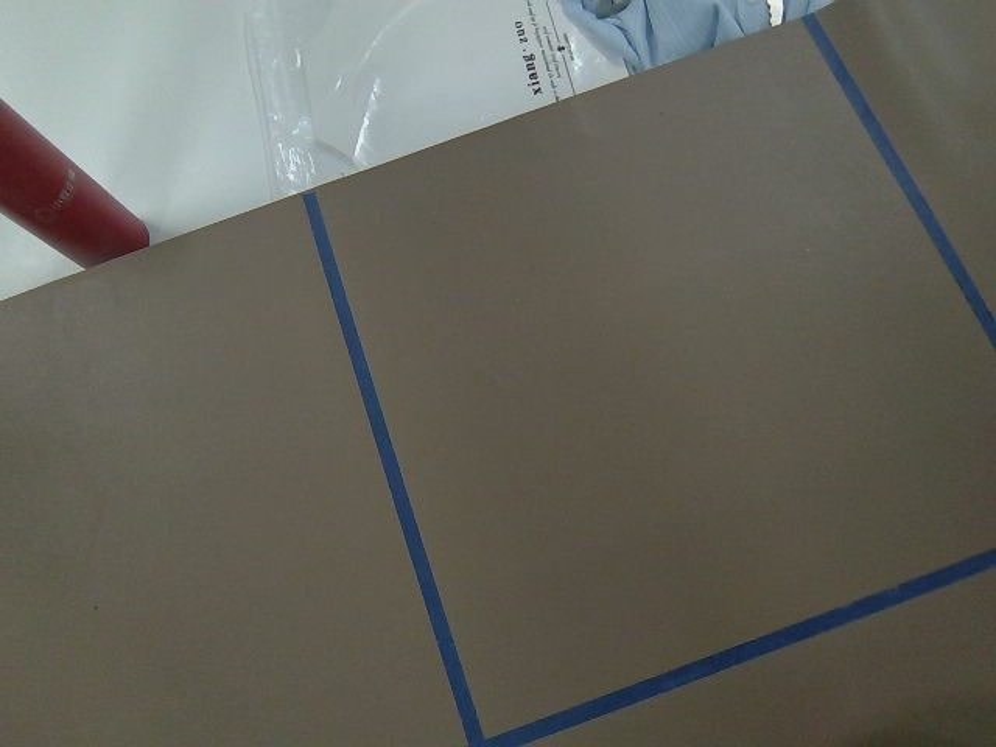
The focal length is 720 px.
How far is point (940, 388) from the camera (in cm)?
47.0
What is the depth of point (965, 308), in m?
0.48
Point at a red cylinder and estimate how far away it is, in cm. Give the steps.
Pixel: (63, 203)
Edge pixels: (25, 229), (78, 168)
Apparent size = √((78 - 25)² + (229 - 168)²) = 81 px
Actual size ≈ 5.7 cm
Distance = focal length · actual size / apparent size = 720 · 5.7 / 81 = 50.7 cm
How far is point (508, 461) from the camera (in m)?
0.48
